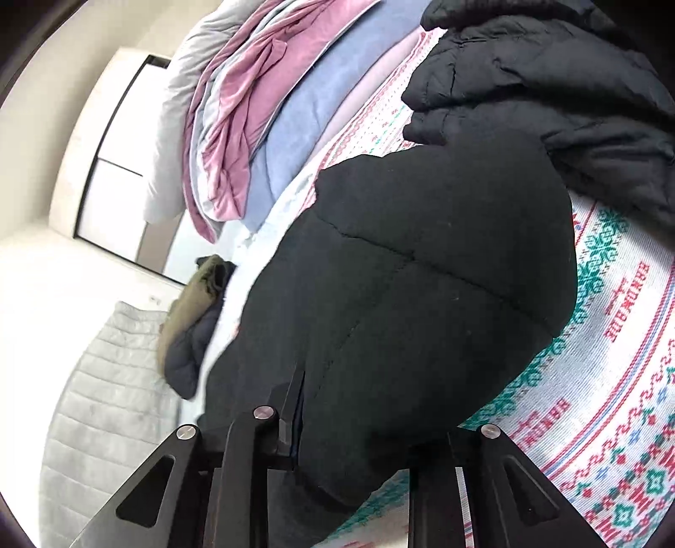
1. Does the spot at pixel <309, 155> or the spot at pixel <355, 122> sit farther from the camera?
the spot at pixel <309, 155>
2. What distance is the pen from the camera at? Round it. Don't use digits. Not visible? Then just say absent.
absent
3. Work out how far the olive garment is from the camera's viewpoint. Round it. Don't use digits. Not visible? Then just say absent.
seventy-eight centimetres
